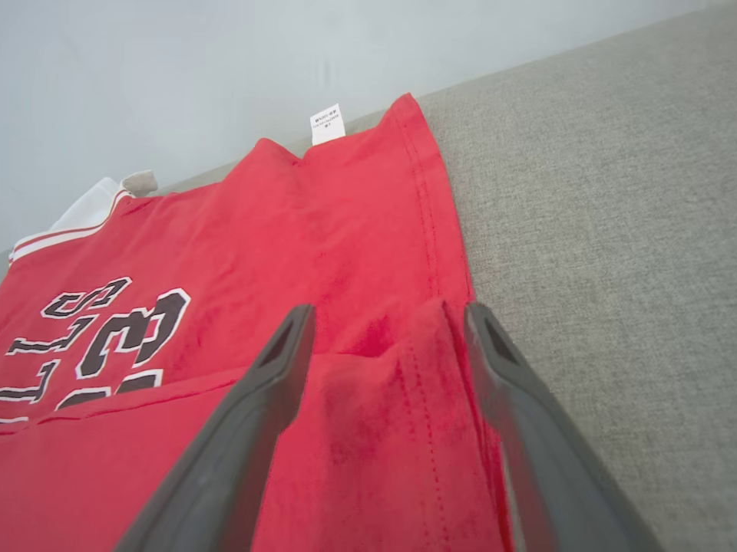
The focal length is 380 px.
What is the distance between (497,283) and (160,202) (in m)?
0.27

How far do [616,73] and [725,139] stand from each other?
0.09 m

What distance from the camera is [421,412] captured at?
0.12 m

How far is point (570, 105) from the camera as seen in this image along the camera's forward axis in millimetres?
204

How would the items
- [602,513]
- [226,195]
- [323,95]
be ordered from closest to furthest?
[602,513] → [226,195] → [323,95]

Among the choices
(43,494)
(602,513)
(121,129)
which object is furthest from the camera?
(121,129)

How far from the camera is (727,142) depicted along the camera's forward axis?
0.14m

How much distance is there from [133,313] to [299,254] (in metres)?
0.11

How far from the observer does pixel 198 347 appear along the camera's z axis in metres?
0.18

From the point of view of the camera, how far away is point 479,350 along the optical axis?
0.09 metres

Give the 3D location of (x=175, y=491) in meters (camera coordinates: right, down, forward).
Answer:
(-0.031, 0.035, 0.060)

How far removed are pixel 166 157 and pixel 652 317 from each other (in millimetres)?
612

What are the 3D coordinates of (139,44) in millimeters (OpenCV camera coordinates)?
(-258, -261, 457)

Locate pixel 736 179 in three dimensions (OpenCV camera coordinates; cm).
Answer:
(14.3, -3.8, 13.2)

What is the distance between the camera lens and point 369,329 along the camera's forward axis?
6.07 inches

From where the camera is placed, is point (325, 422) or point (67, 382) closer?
point (325, 422)

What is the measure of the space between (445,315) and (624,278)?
2.56 inches

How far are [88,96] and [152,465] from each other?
0.54 m

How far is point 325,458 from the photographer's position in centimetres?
11.8

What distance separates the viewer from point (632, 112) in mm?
180

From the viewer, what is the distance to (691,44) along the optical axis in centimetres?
20.5

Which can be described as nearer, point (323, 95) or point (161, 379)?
point (161, 379)
